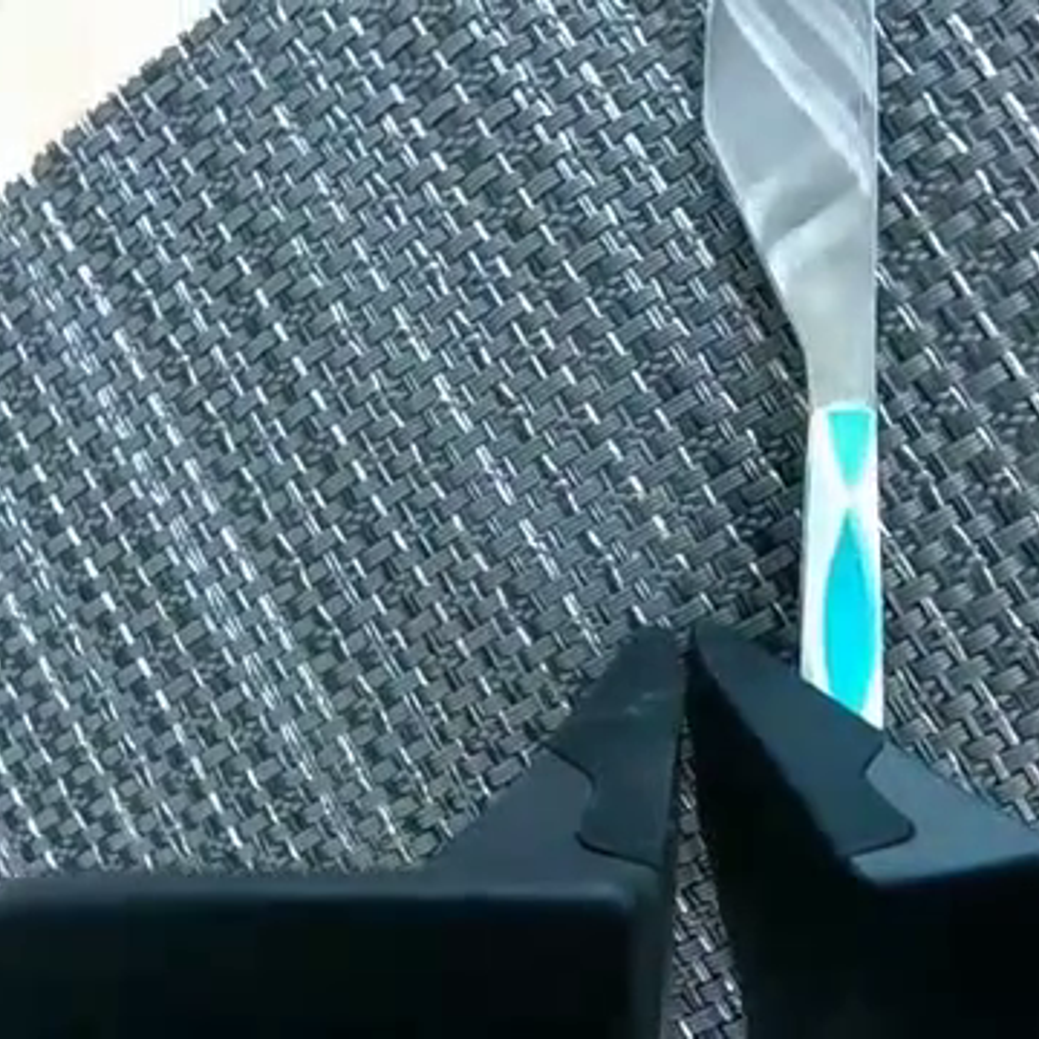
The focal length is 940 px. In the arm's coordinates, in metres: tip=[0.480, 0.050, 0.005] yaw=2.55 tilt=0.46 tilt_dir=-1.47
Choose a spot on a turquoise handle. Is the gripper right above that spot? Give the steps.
Turquoise handle: at (849, 535)
Spot straight below the gripper: (710, 676)
Gap right in the image ≈ 0.016 m
Gap up in the image ≈ 0.017 m
Image right, in the arm's axes = (cos(yaw), sin(yaw)) = (cos(2.55), sin(2.55)) = (-0.830, 0.558)
Image up, in the arm's axes = (-sin(yaw), cos(yaw)) = (-0.558, -0.830)
Move = gap right × image right + gap up × image up = 0.016 × (-0.830, 0.558) + 0.017 × (-0.558, -0.830) = (-0.023, -0.005) m
Goal = tip + move = (0.480, 0.050) + (-0.023, -0.005) = (0.457, 0.045) m
Distance to move = √((-0.023)² + (-0.005)²) = 0.024 m
Lined up (within 0.02 m)? 0.024 ≥ 0.02, so no
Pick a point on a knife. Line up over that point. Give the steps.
Knife: at (798, 174)
Spot straight below the gripper: (710, 676)
Gap right in the image ≈ 0.010 m
Gap up in the image ≈ 0.056 m
Image right, in the arm's axes = (cos(yaw), sin(yaw)) = (cos(2.55), sin(2.55)) = (-0.830, 0.558)
Image up, in the arm's axes = (-sin(yaw), cos(yaw)) = (-0.558, -0.830)
Move = gap right × image right + gap up × image up = 0.010 × (-0.830, 0.558) + 0.056 × (-0.558, -0.830) = (-0.040, -0.041) m
Goal = tip + move = (0.480, 0.050) + (-0.040, -0.041) = (0.440, 0.009) m
Distance to move = √((-0.040)² + (-0.041)²) = 0.057 m
Lined up before the move (within 0.02 m)? 0.057 ≥ 0.02, so no
